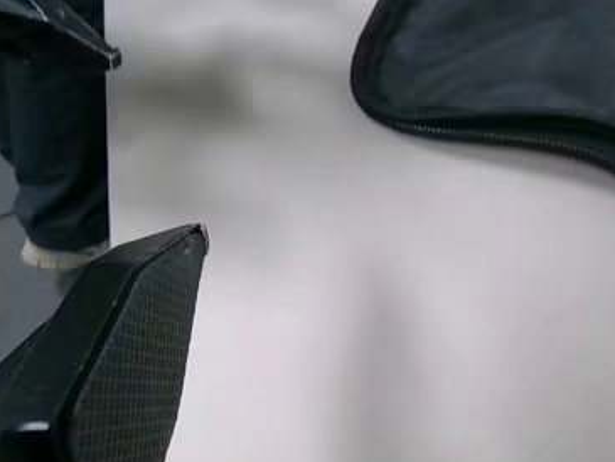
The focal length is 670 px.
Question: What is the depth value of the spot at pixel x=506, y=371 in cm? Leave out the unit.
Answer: 16.5

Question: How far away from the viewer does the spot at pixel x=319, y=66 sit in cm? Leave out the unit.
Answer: 26.6

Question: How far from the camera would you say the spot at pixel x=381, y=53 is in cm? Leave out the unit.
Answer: 25.2

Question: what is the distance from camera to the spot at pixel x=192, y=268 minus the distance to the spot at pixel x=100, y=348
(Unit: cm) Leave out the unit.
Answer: 3.3

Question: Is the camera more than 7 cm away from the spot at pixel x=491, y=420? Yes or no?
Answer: yes

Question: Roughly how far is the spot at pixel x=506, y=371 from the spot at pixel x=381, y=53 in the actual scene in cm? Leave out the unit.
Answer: 13.8

